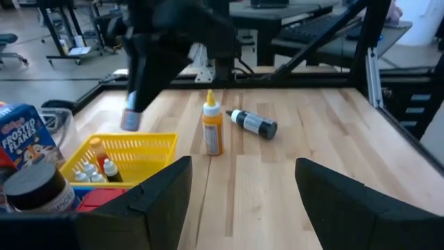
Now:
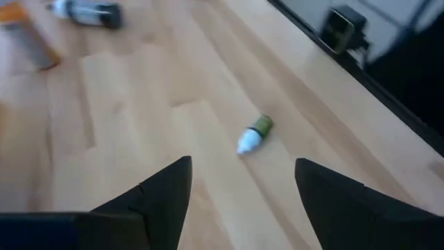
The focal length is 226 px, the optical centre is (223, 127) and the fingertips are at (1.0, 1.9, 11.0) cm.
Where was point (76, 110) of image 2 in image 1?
[224, 197]
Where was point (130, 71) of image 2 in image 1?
[272, 180]
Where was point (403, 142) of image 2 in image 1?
out of view
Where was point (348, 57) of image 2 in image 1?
out of view
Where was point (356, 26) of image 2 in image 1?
out of view
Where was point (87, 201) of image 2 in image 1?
out of view
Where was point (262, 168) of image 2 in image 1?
out of view
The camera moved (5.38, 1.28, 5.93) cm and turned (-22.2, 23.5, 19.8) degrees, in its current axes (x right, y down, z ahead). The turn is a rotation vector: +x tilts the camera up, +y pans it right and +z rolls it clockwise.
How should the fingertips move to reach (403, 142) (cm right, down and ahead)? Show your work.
In image 1: out of view, so can't triangulate
Depth by eye: about 24.1 cm
Right of the camera: about 19.4 cm
Down from the camera: about 1.6 cm
From the fingertips = (right, down, depth) - fingertips = (19.4, 1.6, 24.1) - (1.0, 1.9, 11.0) = (18.4, -0.3, 13.1) cm
Would closing now pinch that exact spot? no
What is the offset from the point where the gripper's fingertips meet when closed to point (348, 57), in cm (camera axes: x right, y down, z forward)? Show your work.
In image 1: out of view, so can't triangulate
Depth by eye: about 29.8 cm
Right of the camera: about 16.7 cm
Down from the camera: about -9.3 cm
From the fingertips = (right, down, depth) - fingertips = (16.7, -9.3, 29.8) - (1.0, 1.9, 11.0) = (15.7, -11.2, 18.8) cm
Would closing now pinch that exact spot? no
